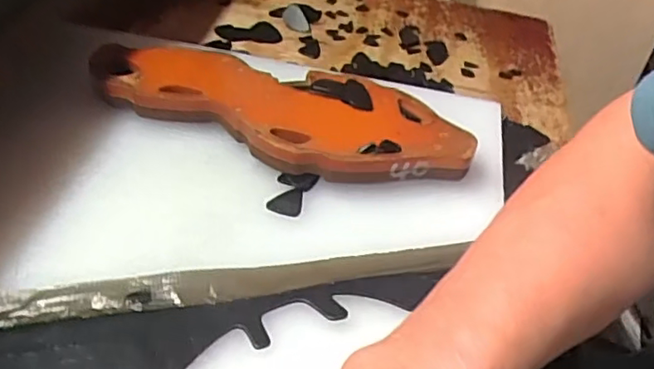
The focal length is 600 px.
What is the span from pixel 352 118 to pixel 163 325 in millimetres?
205

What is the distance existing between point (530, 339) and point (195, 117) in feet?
0.988

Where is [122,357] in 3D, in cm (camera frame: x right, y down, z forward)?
(-10.8, 9.1, 31.5)

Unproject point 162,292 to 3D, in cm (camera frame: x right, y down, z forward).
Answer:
(-9.6, 6.3, 34.7)

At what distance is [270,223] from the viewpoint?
40.6 centimetres

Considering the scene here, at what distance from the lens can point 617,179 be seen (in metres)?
0.295

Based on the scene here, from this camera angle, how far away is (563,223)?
283 millimetres

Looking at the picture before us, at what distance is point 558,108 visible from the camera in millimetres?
591

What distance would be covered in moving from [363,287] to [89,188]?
204mm

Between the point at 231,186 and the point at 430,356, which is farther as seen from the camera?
the point at 231,186

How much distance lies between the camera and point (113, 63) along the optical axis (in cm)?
47.7

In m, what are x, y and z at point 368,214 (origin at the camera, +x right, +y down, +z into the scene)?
(0.029, 0.021, 0.417)

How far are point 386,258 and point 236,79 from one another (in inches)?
7.70

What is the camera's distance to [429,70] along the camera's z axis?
61.1 cm

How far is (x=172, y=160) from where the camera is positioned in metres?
0.445

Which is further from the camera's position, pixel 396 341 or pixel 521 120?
pixel 521 120

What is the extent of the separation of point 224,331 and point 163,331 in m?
0.033

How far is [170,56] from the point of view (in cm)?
48.6

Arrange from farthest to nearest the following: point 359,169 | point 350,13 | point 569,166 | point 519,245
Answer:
1. point 350,13
2. point 359,169
3. point 569,166
4. point 519,245

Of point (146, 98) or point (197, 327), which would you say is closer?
point (197, 327)

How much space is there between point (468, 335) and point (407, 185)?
19.3cm

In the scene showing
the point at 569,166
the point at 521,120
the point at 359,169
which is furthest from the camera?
the point at 521,120

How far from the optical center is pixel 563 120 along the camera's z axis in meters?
0.579
